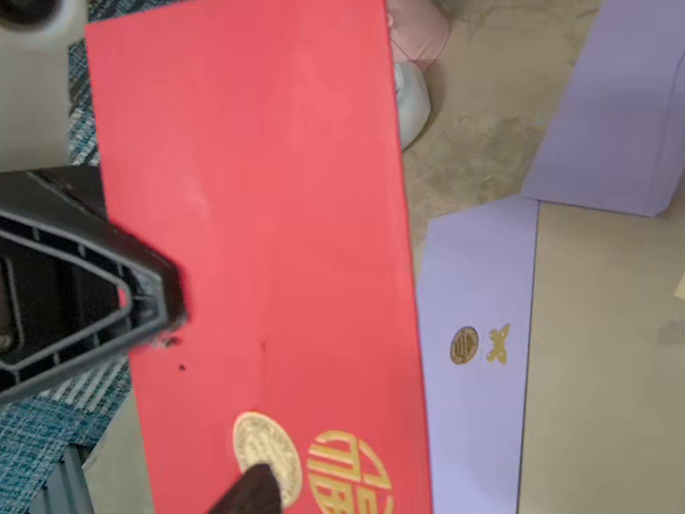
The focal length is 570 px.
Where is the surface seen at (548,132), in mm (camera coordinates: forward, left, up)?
(419, -162, 90)

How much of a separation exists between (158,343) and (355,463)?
0.07m

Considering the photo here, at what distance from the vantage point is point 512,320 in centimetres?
37.4

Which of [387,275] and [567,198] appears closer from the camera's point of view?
[387,275]

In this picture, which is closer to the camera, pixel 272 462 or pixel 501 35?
pixel 272 462

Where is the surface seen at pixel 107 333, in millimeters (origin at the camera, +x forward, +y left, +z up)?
(196, 66, -20)

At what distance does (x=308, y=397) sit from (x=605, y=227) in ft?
0.85

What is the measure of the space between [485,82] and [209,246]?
40.4cm

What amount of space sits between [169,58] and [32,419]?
2.357ft

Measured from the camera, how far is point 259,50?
15.6cm

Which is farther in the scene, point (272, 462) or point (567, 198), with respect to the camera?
point (567, 198)

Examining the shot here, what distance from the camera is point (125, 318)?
0.625 ft

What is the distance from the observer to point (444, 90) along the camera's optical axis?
0.56 metres

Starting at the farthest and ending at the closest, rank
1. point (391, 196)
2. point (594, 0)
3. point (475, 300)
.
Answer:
point (594, 0)
point (475, 300)
point (391, 196)

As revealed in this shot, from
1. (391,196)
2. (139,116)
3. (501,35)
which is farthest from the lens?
(501,35)

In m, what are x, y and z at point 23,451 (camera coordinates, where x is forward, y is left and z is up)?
(0.798, 0.349, -0.201)

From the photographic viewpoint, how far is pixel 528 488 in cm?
32.1

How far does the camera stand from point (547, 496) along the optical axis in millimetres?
310

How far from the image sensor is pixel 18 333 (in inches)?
8.15

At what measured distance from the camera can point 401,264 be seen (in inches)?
5.61

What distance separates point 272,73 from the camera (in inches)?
6.11

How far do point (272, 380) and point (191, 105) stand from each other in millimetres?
76

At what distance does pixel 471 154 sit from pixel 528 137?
6.0 cm
